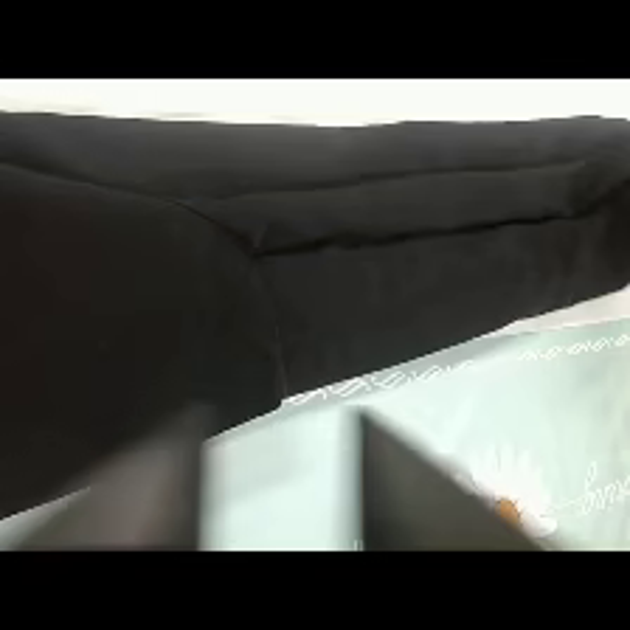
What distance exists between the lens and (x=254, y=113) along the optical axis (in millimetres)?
406

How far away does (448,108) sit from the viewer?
50.8 cm

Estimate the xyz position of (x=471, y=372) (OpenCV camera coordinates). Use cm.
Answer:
(12.5, 3.3, 47.7)

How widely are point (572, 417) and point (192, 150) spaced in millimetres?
364

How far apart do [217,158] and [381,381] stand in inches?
6.66

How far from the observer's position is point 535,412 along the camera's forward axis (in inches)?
20.09

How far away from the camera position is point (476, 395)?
476mm

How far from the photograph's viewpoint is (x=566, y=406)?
21.01 inches

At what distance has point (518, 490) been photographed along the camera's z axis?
0.48m

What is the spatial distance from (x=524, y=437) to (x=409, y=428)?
116 millimetres

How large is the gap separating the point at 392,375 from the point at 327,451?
0.07 metres

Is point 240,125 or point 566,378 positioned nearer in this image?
point 240,125

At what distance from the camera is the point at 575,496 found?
0.52 meters

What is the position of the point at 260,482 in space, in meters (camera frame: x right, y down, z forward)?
(-0.018, 0.085, 0.367)

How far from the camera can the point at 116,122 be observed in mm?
347

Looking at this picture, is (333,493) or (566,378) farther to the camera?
(566,378)

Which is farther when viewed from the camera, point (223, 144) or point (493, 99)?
point (493, 99)

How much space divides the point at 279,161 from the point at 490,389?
226 millimetres

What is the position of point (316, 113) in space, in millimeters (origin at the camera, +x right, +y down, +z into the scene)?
(15, -136, 432)

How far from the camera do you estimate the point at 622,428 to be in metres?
0.57
